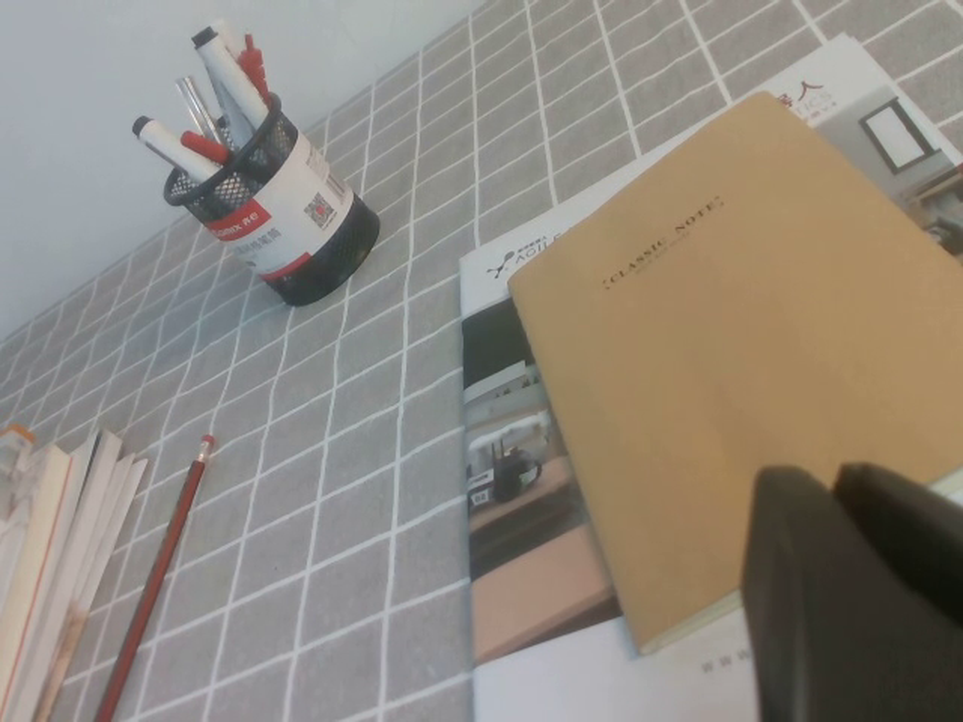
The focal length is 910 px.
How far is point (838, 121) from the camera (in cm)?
37.3
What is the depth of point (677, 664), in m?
0.26
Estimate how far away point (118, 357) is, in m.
0.69
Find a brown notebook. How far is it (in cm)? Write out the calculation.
Pixel: (707, 331)
Endpoints: (566, 446), (931, 239)
Span in pixels = √((931 - 566)² + (446 - 239)²) = 420 px
Real span ≈ 13.8 cm
Distance = focal length · real span / span in pixels = 910 · 13.8 / 420 = 29.9 cm
